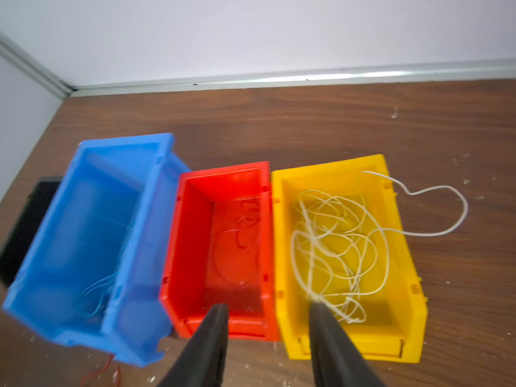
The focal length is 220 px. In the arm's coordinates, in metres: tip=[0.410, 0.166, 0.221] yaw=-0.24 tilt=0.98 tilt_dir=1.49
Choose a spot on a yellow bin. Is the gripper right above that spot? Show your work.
Yellow bin: pixel (388, 338)
Spot straight below the gripper: (290, 318)
Offset right in the image ~ 0.083 m
Offset up in the image ~ -0.014 m
Image right, in the arm's axes = (cos(yaw), sin(yaw)) = (cos(-0.24), sin(-0.24)) = (0.971, -0.238)
Image up, in the arm's axes = (-sin(yaw), cos(yaw)) = (0.238, 0.971)
Move = offset right * image right + offset up * image up = 0.083 * (0.971, -0.238) + (-0.014) * (0.238, 0.971) = (0.077, -0.033) m
Target = tip + move = (0.410, 0.166) + (0.077, -0.033) = (0.487, 0.133) m
Distance to move = sqrt(0.077**2 + (-0.033)**2) = 0.084 m
Lined up (within 0.02 m)? 0.084 >= 0.02, so no
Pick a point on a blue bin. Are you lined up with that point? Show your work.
Blue bin: pixel (82, 294)
Spot straight below the gripper: (290, 318)
Offset right in the image ~ -0.302 m
Offset up in the image ~ 0.028 m
Image right, in the arm's axes = (cos(yaw), sin(yaw)) = (cos(-0.24), sin(-0.24)) = (0.971, -0.238)
Image up, in the arm's axes = (-sin(yaw), cos(yaw)) = (0.238, 0.971)
Move = offset right * image right + offset up * image up = -0.302 * (0.971, -0.238) + 0.028 * (0.238, 0.971) = (-0.287, 0.099) m
Target = tip + move = (0.410, 0.166) + (-0.287, 0.099) = (0.123, 0.265) m
Distance to move = sqrt((-0.287)**2 + 0.099**2) = 0.304 m
Lined up (within 0.02 m)? 0.304 >= 0.02, so no
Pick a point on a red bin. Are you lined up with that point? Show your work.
Red bin: pixel (218, 266)
Spot straight below the gripper: (290, 318)
Offset right in the image ~ -0.103 m
Offset up in the image ~ 0.060 m
Image right, in the arm's axes = (cos(yaw), sin(yaw)) = (cos(-0.24), sin(-0.24)) = (0.971, -0.238)
Image up, in the arm's axes = (-sin(yaw), cos(yaw)) = (0.238, 0.971)
Move = offset right * image right + offset up * image up = -0.103 * (0.971, -0.238) + 0.060 * (0.238, 0.971) = (-0.086, 0.083) m
Target = tip + move = (0.410, 0.166) + (-0.086, 0.083) = (0.324, 0.249) m
Distance to move = sqrt((-0.086)**2 + 0.083**2) = 0.120 m
Lined up (within 0.02 m)? 0.120 >= 0.02, so no
